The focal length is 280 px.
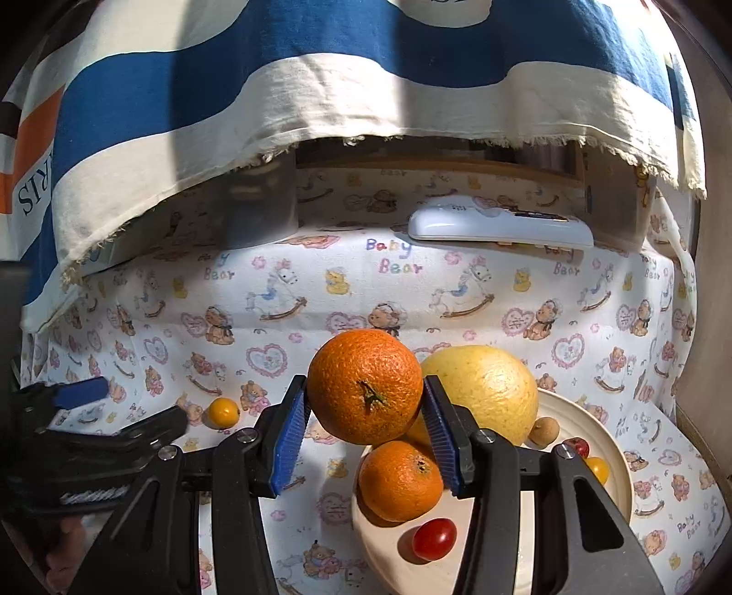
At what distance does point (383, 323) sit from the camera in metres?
0.199

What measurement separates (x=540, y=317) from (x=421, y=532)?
0.579 ft

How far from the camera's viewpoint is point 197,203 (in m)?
0.289

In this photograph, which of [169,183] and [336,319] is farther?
[336,319]

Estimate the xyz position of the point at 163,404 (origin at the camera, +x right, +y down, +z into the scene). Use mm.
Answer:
(-213, 100, 227)

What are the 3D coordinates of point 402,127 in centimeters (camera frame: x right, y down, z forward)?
(2.3, -11.5, 15.1)

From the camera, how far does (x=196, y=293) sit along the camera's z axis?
19.3 cm

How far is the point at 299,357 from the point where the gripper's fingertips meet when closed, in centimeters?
10.0

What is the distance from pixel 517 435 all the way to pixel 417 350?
0.326ft

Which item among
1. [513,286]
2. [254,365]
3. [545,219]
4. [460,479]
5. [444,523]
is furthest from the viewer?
[254,365]

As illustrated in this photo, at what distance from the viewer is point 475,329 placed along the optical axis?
0.199 m

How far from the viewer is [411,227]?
0.587ft

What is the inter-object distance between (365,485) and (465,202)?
258 millimetres

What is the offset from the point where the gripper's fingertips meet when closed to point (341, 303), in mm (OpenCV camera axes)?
(-18, -40, 63)

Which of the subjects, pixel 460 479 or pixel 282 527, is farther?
pixel 282 527

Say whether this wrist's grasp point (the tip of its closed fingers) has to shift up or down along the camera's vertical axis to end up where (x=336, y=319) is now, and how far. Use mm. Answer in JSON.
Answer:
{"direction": "up", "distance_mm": 29}

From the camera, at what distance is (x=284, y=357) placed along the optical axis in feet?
0.704

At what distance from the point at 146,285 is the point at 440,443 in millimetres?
257

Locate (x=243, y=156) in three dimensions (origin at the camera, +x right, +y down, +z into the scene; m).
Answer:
(-0.063, -0.079, 0.119)

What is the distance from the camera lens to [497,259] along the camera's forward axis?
175 millimetres

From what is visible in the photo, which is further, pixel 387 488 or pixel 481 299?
pixel 481 299

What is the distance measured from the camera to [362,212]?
0.258 metres

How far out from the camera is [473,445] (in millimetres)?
74

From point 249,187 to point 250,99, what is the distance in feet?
0.285

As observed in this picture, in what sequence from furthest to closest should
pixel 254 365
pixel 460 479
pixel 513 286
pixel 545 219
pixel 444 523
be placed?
pixel 254 365 > pixel 513 286 > pixel 545 219 > pixel 444 523 > pixel 460 479

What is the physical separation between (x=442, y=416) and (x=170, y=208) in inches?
14.64

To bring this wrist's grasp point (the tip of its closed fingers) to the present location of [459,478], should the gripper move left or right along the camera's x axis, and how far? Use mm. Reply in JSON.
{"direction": "right", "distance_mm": 25}
